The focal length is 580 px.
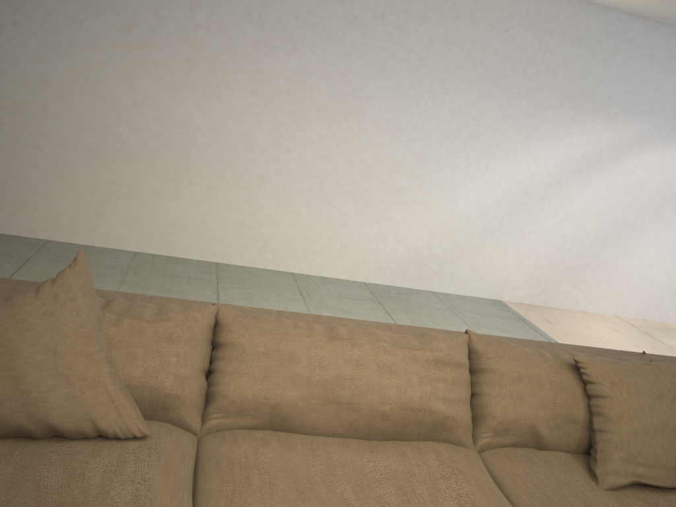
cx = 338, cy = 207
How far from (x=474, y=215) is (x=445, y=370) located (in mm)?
3184

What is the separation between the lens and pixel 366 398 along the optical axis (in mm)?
1591

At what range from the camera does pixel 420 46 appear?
4395 millimetres

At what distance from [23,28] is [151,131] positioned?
102 cm

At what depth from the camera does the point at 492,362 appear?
178 cm

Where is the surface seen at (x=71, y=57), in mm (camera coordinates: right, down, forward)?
(-1786, -1005, 3914)

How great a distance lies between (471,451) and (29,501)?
1140mm

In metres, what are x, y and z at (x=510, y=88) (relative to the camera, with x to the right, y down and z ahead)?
(1.36, -0.94, 4.61)

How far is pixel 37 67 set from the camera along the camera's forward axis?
12.7 feet

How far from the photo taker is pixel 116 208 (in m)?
4.17

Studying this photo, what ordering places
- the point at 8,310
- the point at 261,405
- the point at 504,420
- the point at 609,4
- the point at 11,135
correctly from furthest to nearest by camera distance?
the point at 609,4, the point at 11,135, the point at 504,420, the point at 261,405, the point at 8,310

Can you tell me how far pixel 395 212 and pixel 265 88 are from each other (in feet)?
4.54

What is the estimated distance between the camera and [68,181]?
4064 mm

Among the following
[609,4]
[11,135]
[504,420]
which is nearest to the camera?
[504,420]

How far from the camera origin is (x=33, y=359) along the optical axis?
52.2 inches

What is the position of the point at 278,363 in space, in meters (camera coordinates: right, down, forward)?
(-0.16, 0.42, 1.58)

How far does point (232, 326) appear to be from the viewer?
161 cm

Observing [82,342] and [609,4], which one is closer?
[82,342]

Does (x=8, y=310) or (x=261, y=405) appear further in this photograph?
(x=261, y=405)

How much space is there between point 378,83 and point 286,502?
3493 millimetres

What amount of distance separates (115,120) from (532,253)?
346 centimetres

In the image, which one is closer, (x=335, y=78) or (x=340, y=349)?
(x=340, y=349)

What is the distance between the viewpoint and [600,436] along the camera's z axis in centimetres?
170
